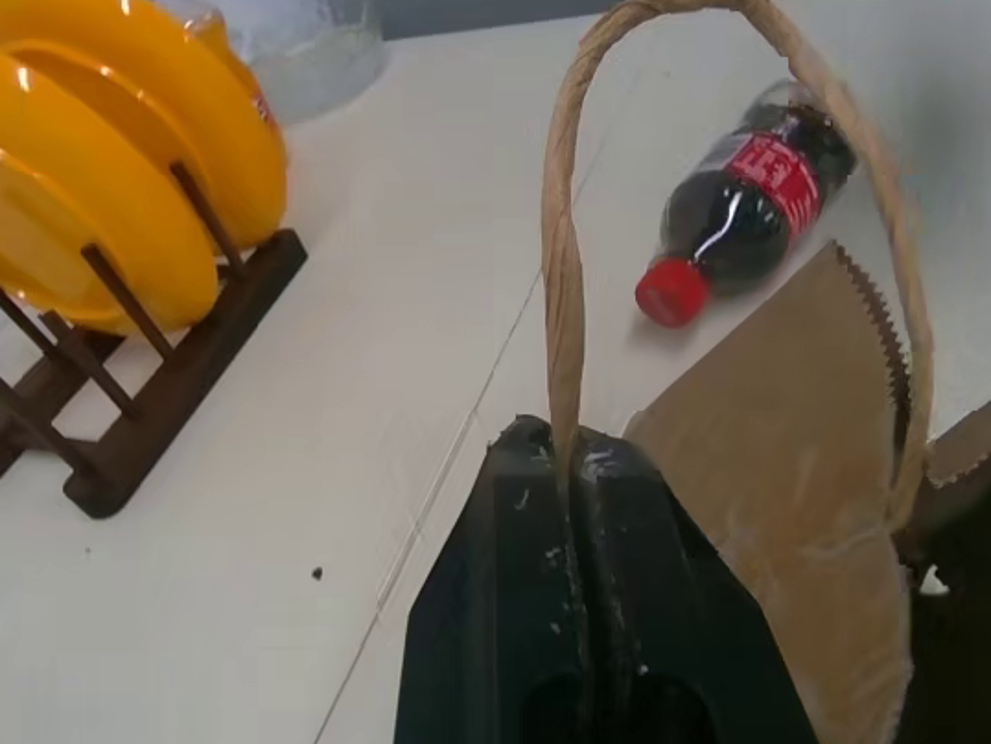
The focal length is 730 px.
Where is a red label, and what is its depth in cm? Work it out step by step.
Position in the image: (765, 161)
Edge pixels: (746, 143), (816, 216)
Size in the image = sqrt((816 - 746)^2 + (216 - 143)^2) = 101 px
Actual size: about 4.7 cm
Depth = focal length * actual size / size in the image = 730 * 4.7 / 101 = 34.0 cm
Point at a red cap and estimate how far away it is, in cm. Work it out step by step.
Position in the image: (671, 290)
Edge pixels: (647, 316), (696, 268)
Size in the image = sqrt((696 - 647)^2 + (316 - 268)^2) = 69 px
Actual size: about 3.0 cm
Depth = focal length * actual size / size in the image = 730 * 3.0 / 69 = 31.7 cm
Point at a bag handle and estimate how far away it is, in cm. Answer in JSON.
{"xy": [564, 275], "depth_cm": 9.2}
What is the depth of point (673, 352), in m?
0.332
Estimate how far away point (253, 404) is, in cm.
38.7
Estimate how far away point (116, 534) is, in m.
0.349
